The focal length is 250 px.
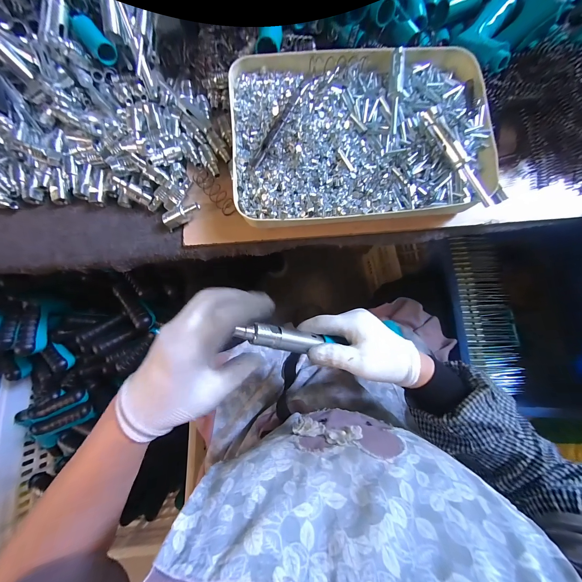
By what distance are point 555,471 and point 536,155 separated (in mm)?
395

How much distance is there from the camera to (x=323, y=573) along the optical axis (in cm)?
14.6

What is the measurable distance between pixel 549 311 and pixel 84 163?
98.0 cm

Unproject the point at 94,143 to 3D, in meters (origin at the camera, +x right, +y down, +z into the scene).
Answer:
(-0.301, -0.227, 0.378)

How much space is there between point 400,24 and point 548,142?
271 mm

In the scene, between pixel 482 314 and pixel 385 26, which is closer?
pixel 385 26

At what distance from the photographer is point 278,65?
12.96 inches

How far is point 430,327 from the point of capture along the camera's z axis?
0.479 meters

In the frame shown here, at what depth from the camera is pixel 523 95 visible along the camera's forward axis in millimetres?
334

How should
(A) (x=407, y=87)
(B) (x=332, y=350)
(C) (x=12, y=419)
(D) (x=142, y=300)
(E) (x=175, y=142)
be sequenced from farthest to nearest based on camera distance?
(C) (x=12, y=419) > (D) (x=142, y=300) > (E) (x=175, y=142) > (A) (x=407, y=87) > (B) (x=332, y=350)

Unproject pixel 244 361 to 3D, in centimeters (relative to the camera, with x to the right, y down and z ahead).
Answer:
(-4.3, 6.5, 22.9)

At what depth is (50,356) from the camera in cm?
52.0

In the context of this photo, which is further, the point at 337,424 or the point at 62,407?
the point at 62,407

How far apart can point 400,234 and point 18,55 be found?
64.1 centimetres

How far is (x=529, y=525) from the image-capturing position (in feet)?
0.556

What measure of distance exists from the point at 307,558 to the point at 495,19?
0.646 metres

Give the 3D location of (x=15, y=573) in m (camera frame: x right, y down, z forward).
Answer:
(-0.232, 0.237, 0.207)

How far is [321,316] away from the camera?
280 millimetres

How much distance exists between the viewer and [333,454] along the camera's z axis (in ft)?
0.686

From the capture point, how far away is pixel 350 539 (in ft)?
0.513

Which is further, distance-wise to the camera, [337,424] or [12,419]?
[12,419]

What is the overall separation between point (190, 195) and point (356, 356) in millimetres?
313

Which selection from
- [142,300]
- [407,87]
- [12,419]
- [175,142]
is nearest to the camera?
[407,87]
